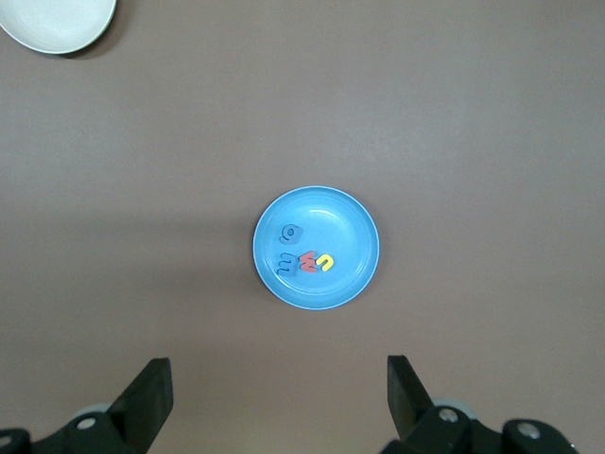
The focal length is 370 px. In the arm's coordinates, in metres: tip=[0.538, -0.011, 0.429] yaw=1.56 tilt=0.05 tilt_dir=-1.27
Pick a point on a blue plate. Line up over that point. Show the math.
Blue plate: at (316, 245)
Spot straight below the gripper: (309, 230)
Gap right in the picture ≈ 0.011 m
Gap up in the picture ≈ -0.023 m
Picture right, in the arm's axes = (cos(yaw), sin(yaw)) = (cos(1.56), sin(1.56)) = (0.011, 1.000)
Picture up, in the arm's axes = (-sin(yaw), cos(yaw)) = (-1.000, 0.011)
Move = gap right × picture right + gap up × picture up = 0.011 × (0.011, 1.000) + (-0.023) × (-1.000, 0.011) = (0.023, 0.011) m
Target = tip + move = (0.538, -0.011) + (0.023, 0.011) = (0.561, 0.000) m
Distance to move = √(0.023² + 0.011²) = 0.025 m
Lined up already (within 0.02 m)? 0.025 ≥ 0.02, so no
